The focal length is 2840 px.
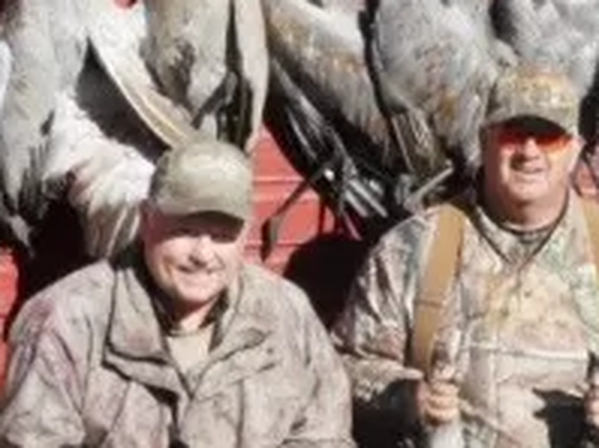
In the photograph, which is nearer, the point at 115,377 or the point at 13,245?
the point at 115,377

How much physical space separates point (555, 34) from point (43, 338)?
2.05 meters

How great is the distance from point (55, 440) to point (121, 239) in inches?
46.7

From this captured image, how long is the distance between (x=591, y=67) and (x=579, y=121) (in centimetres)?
23

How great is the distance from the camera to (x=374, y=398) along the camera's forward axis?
24.0 feet

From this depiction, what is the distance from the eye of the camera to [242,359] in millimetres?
7047

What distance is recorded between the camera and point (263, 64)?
8097 mm

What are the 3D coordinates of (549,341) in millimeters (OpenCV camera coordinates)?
(657, 310, 7462)

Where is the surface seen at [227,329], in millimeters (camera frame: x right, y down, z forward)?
(-177, 259, 7037)

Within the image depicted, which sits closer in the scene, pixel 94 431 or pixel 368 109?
pixel 94 431

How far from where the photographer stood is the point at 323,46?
8.18 metres

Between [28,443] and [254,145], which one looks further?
[254,145]

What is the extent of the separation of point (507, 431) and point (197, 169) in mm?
1180

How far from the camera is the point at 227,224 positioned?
6.90 meters

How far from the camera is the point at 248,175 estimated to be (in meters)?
6.98

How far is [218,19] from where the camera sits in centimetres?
807

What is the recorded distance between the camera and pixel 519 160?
24.1 feet

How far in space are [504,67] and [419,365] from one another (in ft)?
3.90

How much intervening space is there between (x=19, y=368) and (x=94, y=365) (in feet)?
0.59

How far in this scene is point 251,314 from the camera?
278 inches

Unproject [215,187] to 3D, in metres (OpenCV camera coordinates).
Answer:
(-0.20, -0.09, 6.83)
